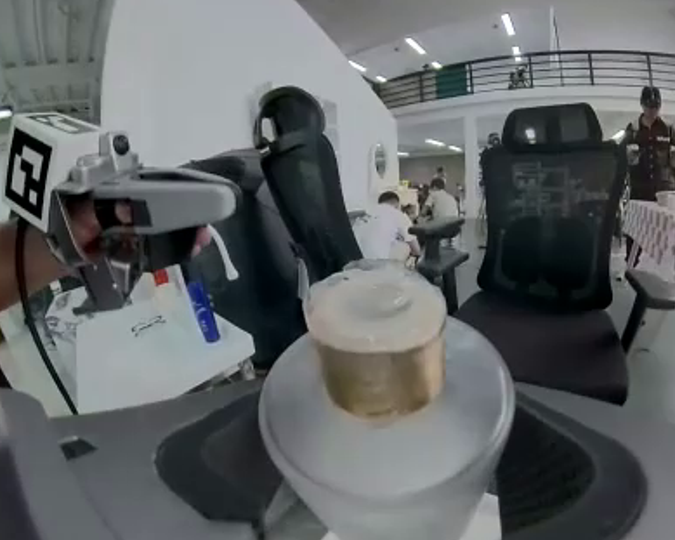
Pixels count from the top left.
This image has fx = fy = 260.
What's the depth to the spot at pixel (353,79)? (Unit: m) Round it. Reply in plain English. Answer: It's about 3.2 metres away.
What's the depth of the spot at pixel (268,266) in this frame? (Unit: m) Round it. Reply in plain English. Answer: 1.2 metres or so.
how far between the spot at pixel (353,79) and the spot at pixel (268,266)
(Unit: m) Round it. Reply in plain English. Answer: Looks like 3.4 metres.
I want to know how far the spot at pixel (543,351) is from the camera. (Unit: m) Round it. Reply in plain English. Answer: I'd estimate 0.5 metres.
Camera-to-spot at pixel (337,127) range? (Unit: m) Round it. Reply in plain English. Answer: The spot at pixel (337,127) sits about 3.0 metres away.
